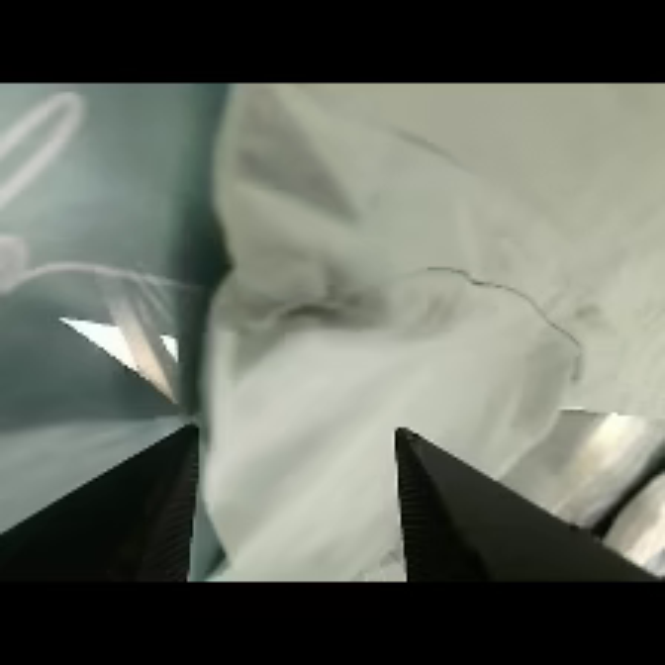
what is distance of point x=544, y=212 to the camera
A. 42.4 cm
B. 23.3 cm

B

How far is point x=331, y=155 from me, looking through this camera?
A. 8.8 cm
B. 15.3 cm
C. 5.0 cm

B

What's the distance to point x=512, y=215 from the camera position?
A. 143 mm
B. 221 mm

B

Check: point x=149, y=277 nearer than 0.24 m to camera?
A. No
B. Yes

B

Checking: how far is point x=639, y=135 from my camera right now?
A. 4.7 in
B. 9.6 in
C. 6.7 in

B

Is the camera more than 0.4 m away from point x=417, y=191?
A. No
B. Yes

A

